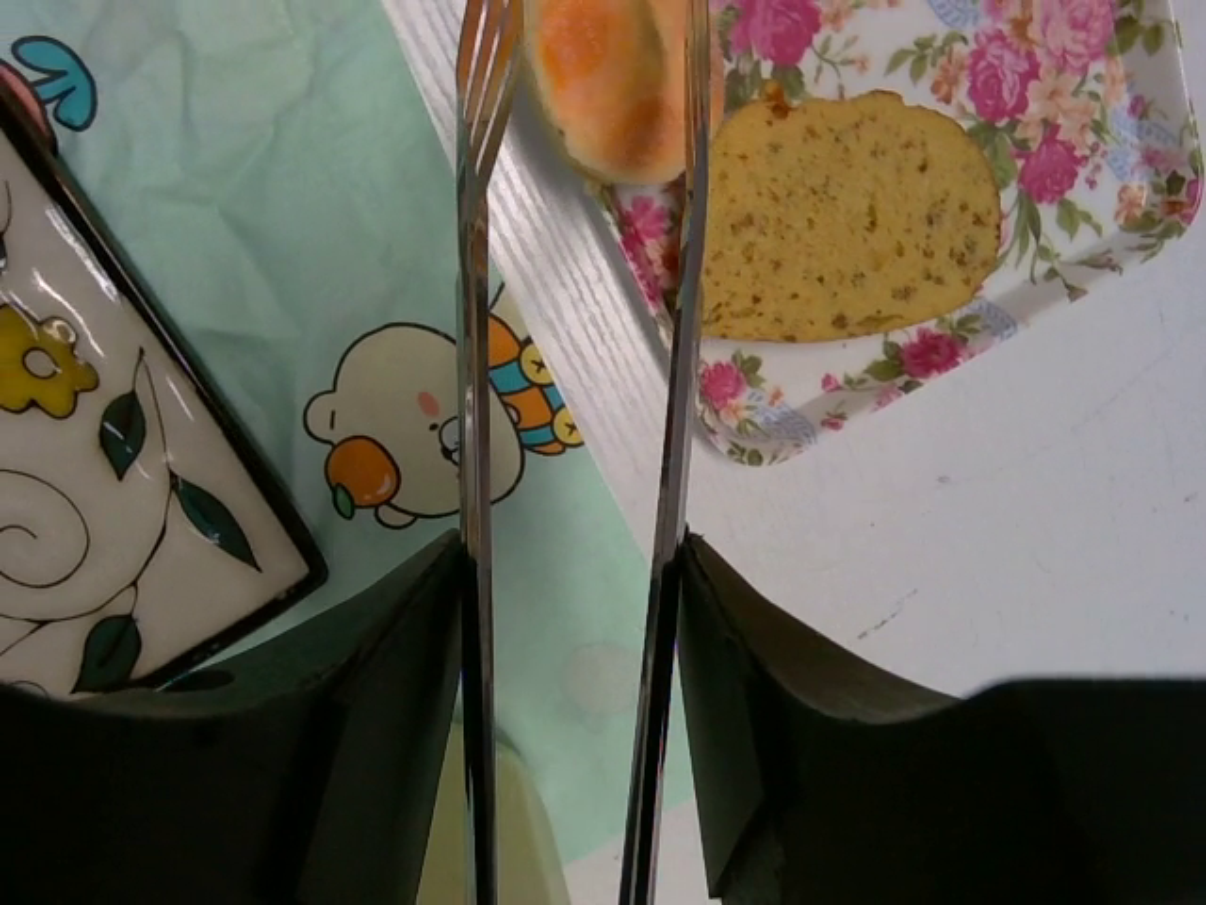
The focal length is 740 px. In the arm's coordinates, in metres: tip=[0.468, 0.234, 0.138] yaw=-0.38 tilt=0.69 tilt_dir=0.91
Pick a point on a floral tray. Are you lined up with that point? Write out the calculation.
Floral tray: pixel (1112, 115)
Spot straight below the gripper: (511, 437)
Offset right in the picture ≈ 0.225 m
Offset up in the picture ≈ 0.119 m
Picture right, in the arm's axes = (cos(yaw), sin(yaw)) = (cos(-0.38), sin(-0.38)) = (0.929, -0.371)
Picture up, in the arm's axes = (-sin(yaw), cos(yaw)) = (0.371, 0.929)
Move = offset right * picture right + offset up * picture up = 0.225 * (0.929, -0.371) + 0.119 * (0.371, 0.929) = (0.253, 0.027) m
New position = tip + move = (0.468, 0.234) + (0.253, 0.027) = (0.721, 0.261) m
Distance to move = sqrt(0.253^2 + 0.027^2) = 0.254 m
Lined up (within 0.02 m)? 0.254 >= 0.02, so no
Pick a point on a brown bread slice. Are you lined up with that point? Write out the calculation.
Brown bread slice: pixel (847, 217)
Spot straight below the gripper: (511, 437)
Offset right in the picture ≈ 0.106 m
Offset up in the picture ≈ 0.076 m
Picture right, in the arm's axes = (cos(yaw), sin(yaw)) = (cos(-0.38), sin(-0.38)) = (0.929, -0.371)
Picture up, in the arm's axes = (-sin(yaw), cos(yaw)) = (0.371, 0.929)
Move = offset right * picture right + offset up * picture up = 0.106 * (0.929, -0.371) + 0.076 * (0.371, 0.929) = (0.127, 0.031) m
New position = tip + move = (0.468, 0.234) + (0.127, 0.031) = (0.595, 0.265) m
Distance to move = sqrt(0.127^2 + 0.031^2) = 0.131 m
Lined up (within 0.02 m)? 0.131 >= 0.02, so no
